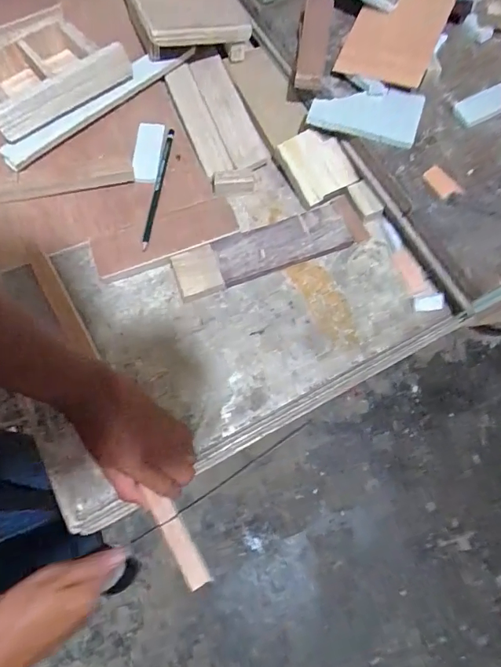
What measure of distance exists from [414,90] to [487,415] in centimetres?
98.8

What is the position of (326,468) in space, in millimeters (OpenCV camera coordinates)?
(200, 358, 1173)

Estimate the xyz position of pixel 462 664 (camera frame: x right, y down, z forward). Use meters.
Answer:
(0.496, 0.776, 1.042)

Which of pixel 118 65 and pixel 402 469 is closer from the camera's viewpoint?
pixel 118 65

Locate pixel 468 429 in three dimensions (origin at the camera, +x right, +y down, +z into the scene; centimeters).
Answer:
(58.4, 25.8, 119.1)

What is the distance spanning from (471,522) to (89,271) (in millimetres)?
1112

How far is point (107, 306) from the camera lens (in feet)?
1.560

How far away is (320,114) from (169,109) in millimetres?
192

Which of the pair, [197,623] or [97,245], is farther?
[197,623]

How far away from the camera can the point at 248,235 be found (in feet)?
1.592

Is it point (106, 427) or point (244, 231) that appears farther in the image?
point (244, 231)

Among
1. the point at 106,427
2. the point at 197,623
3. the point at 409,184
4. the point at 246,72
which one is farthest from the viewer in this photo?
the point at 197,623

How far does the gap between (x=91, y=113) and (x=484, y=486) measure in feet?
3.920

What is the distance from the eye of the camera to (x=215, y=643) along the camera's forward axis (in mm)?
1063

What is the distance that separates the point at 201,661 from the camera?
105.2 cm

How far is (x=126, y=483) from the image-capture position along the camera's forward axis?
0.393 m

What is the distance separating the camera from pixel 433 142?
0.472 meters

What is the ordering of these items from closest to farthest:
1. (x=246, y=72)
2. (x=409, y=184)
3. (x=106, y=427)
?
(x=106, y=427), (x=409, y=184), (x=246, y=72)

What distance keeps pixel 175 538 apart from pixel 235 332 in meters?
0.204

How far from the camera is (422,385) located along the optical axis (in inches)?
48.28

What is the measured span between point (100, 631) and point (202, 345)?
3.160 ft

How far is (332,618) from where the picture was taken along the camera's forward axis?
1077 mm

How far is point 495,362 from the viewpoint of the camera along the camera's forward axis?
1243 mm
